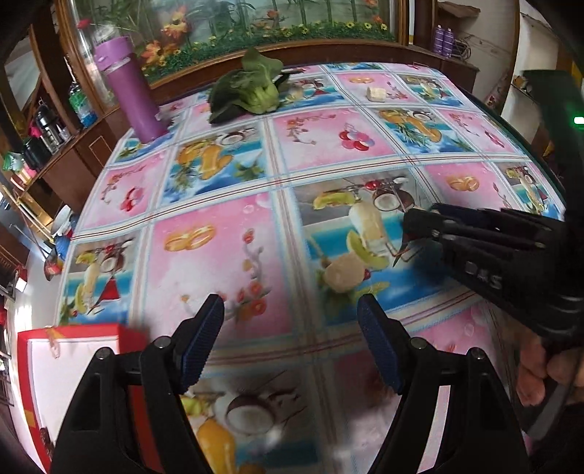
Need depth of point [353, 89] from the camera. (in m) Approximately 0.325 meters.
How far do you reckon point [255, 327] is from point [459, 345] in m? Roughly 0.146 meters.
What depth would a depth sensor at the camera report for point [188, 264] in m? Point [188, 264] sits about 0.174 meters away.
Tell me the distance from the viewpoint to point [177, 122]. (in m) 0.340 meters, roughly.
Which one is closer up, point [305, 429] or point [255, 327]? Point [305, 429] is closer to the camera.
